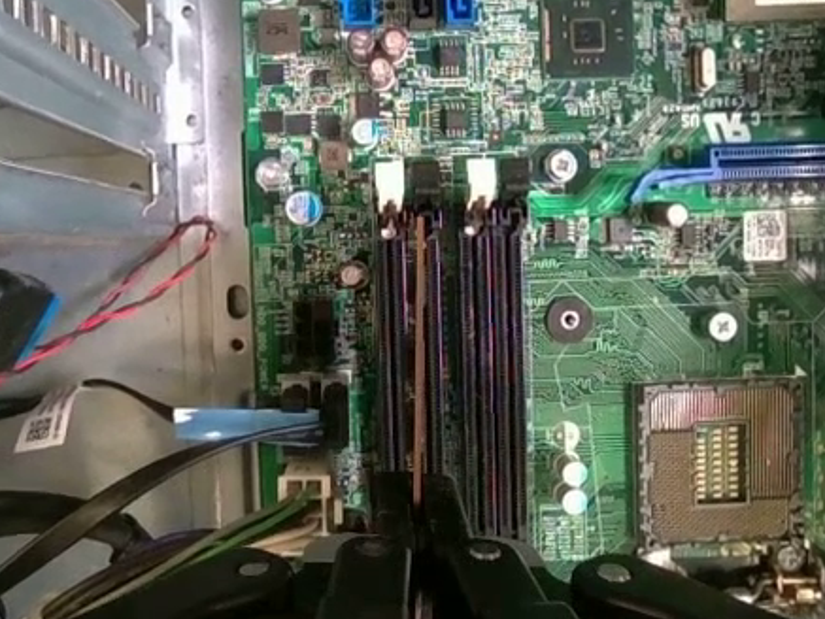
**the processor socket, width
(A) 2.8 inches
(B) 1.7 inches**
B

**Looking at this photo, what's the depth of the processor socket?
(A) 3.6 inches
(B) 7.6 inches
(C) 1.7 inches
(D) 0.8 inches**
B

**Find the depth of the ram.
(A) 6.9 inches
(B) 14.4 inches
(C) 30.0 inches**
A

